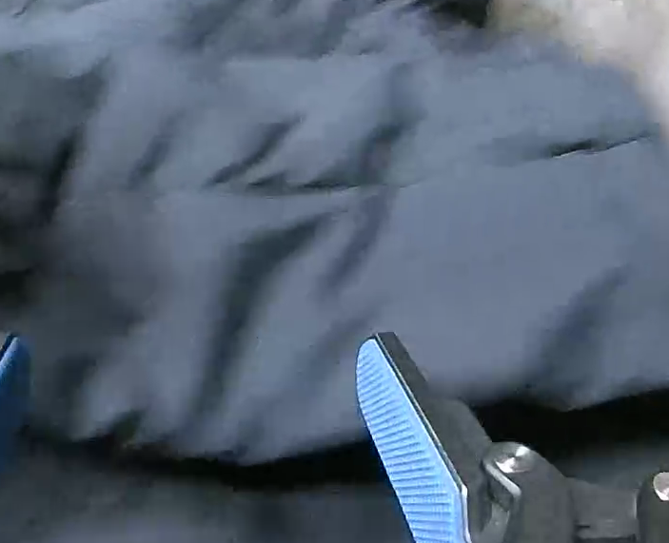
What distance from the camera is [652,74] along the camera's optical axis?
64.30 inches

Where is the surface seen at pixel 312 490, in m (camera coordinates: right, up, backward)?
(-0.004, -0.066, -0.167)

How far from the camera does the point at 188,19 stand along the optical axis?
0.900 ft

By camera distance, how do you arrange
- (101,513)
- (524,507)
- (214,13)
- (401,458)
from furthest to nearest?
(214,13), (101,513), (401,458), (524,507)

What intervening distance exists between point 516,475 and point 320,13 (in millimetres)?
306

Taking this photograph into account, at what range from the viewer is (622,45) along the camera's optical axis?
1.606 m

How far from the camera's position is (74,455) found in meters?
0.149

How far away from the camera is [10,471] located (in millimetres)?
140

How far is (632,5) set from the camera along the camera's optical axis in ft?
4.960

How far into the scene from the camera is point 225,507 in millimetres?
156

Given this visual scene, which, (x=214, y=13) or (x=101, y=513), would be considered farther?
(x=214, y=13)

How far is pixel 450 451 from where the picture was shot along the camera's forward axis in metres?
0.085

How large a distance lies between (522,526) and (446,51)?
1.022 feet

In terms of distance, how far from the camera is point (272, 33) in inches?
11.56

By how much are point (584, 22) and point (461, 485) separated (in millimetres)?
1880

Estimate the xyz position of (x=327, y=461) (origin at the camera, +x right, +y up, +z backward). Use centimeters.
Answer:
(0.0, -5.8, -17.3)

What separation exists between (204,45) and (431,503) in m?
0.244

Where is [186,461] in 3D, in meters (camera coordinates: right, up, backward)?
(-0.040, -0.056, -0.159)

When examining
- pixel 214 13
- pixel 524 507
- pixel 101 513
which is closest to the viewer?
pixel 524 507

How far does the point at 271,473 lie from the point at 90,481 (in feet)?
0.171

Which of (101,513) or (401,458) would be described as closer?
(401,458)
